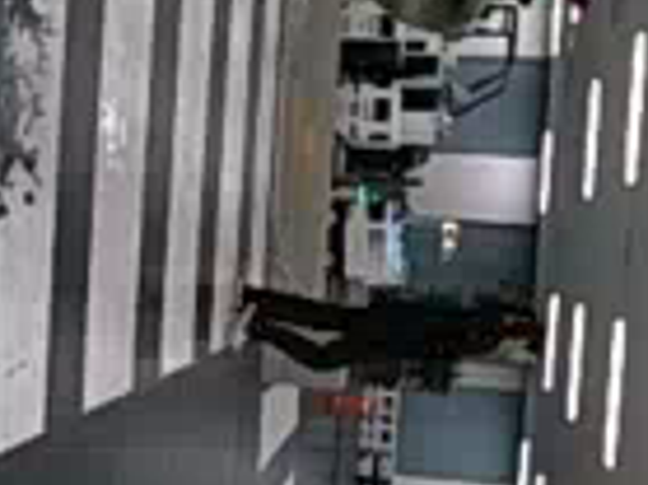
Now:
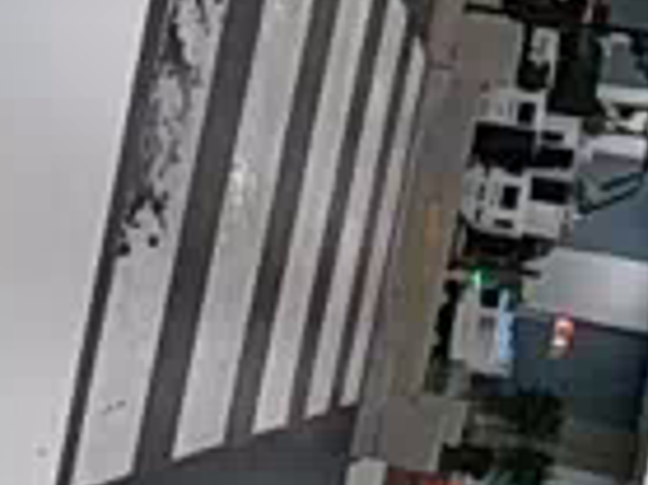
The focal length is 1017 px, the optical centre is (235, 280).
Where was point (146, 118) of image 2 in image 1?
[3, 76]
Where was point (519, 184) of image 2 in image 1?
[389, 96]
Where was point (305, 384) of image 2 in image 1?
[206, 321]
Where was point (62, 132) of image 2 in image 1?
out of view
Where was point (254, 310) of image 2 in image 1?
[143, 254]
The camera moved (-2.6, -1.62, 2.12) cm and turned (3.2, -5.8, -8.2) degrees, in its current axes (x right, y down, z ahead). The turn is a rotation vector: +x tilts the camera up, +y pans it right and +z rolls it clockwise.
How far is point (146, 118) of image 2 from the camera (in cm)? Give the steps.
Match in image 1: (3, 76)
Lens distortion: small
Corrected for the turn = (3, 76) rotated by (-3.2, 5.8, 8.2) degrees = (137, 114)
Disparity in x = 137 − 146 = -9 px, too small to triangulate
Depth by eye ≈ 258.7 cm
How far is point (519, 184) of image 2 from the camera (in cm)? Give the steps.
Match in image 1: (389, 96)
Lens distortion: small
Corrected for the turn = (389, 96) rotated by (-3.2, 5.8, 8.2) degrees = (516, 182)
Disparity in x = 516 − 519 = -3 px, too small to triangulate
Depth by eye ≈ 908.5 cm
